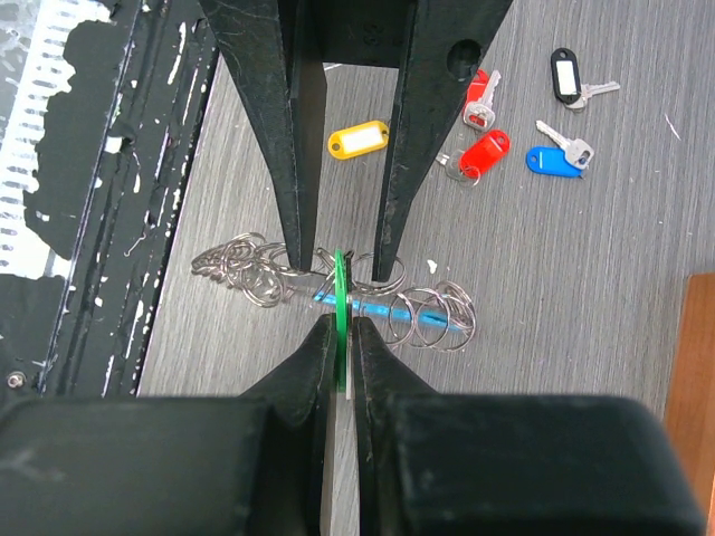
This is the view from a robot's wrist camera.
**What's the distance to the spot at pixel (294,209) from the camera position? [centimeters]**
approximately 13.7 cm

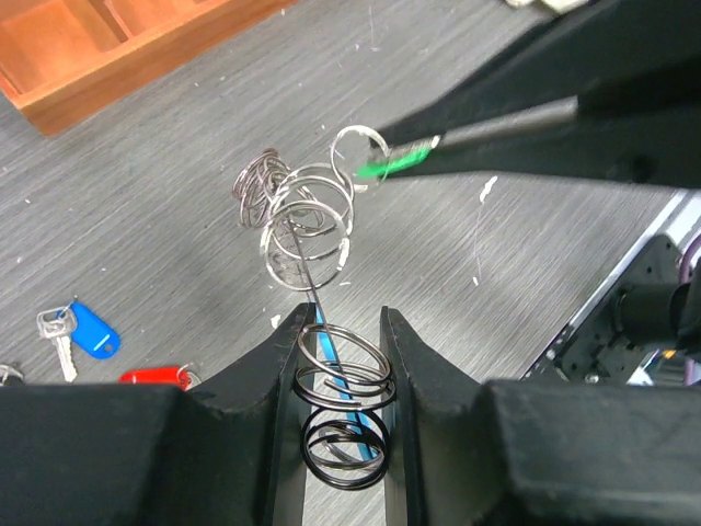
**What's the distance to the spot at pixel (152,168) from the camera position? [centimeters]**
approximately 33.0 cm

